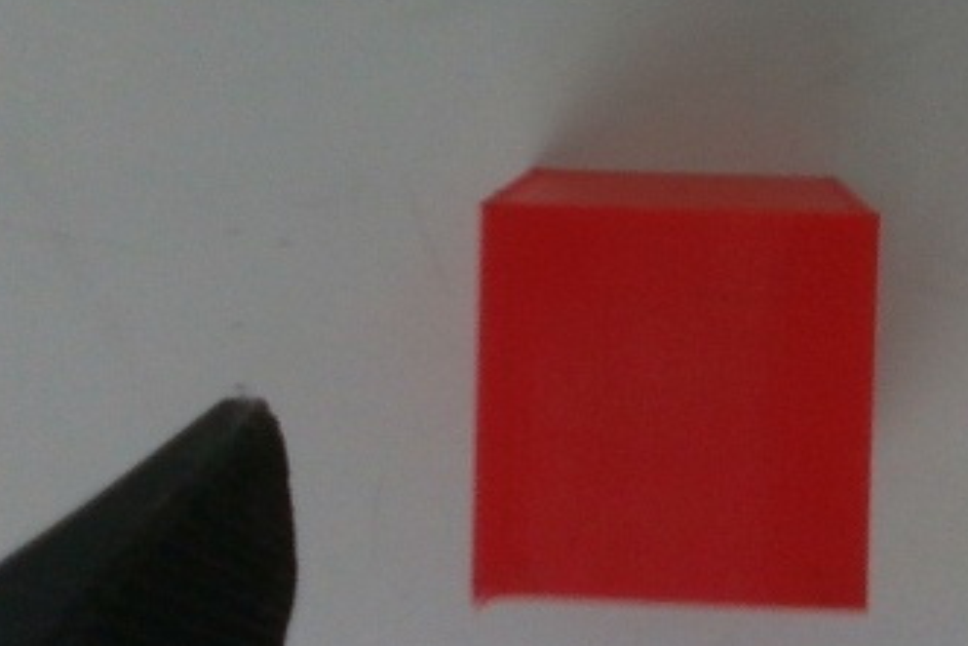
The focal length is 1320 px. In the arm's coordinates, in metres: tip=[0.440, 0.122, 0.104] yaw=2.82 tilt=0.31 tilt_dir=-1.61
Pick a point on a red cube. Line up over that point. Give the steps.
Red cube: at (677, 293)
Going straight down, the gripper lands at: (702, 387)
Error right in the image ≈ -0.003 m
Error up in the image ≈ 0.012 m
Image right, in the arm's axes = (cos(yaw), sin(yaw)) = (cos(2.82), sin(2.82)) = (-0.949, 0.316)
Image up, in the arm's axes = (-sin(yaw), cos(yaw)) = (-0.316, -0.949)
Move = error right * image right + error up * image up = -0.003 * (-0.949, 0.316) + 0.012 * (-0.316, -0.949) = (-0.001, -0.012) m
Target = tip + move = (0.440, 0.122) + (-0.001, -0.012) = (0.439, 0.110) m
Length of the move = sqrt((-0.001)^2 + (-0.012)^2) = 0.012 m
Lined up before moving (within 0.02 m)? 0.012 < 0.02, so yes
